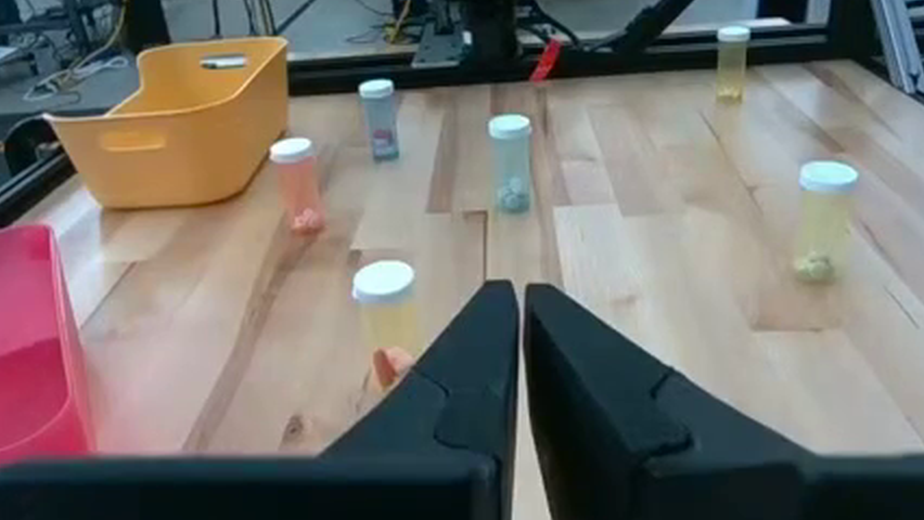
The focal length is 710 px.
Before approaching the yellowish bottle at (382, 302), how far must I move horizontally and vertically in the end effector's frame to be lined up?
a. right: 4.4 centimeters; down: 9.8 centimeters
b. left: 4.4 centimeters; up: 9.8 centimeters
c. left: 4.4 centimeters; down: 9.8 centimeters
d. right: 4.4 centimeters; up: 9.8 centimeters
c
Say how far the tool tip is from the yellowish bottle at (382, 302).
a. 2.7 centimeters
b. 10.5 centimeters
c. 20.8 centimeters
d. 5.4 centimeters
c
